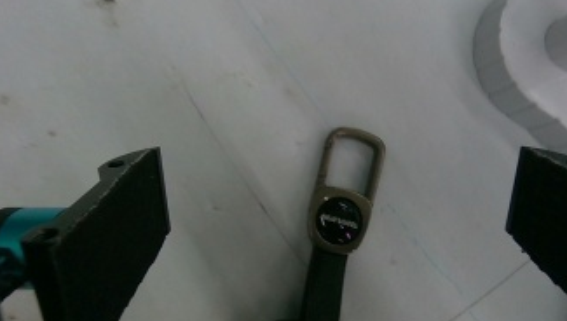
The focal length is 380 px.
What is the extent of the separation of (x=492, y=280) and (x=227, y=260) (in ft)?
0.31

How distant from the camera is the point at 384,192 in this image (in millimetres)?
136

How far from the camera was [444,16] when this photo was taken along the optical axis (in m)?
0.14

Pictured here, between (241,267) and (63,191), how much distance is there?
0.07m

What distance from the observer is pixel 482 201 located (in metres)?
0.14

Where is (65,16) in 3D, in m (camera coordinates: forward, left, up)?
(0.135, 0.077, 0.051)

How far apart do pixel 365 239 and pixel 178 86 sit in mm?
85

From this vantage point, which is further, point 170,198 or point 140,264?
point 170,198

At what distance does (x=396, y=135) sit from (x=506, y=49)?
0.05 m

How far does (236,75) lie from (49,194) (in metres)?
0.07

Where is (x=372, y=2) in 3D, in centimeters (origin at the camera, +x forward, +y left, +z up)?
(13.9, -3.3, 5.9)

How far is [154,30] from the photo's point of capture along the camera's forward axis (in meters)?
0.14

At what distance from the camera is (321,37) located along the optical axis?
137mm

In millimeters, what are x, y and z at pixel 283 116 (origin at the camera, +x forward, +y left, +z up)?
(134, 0, 16)

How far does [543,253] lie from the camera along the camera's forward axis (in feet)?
0.28

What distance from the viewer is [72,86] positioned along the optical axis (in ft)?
0.44

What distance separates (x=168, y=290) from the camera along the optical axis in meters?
0.13

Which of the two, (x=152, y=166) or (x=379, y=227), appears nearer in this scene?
(x=152, y=166)

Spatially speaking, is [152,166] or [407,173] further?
[407,173]

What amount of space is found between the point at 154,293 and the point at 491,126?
133 millimetres

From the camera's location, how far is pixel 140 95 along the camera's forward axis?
13.3 centimetres
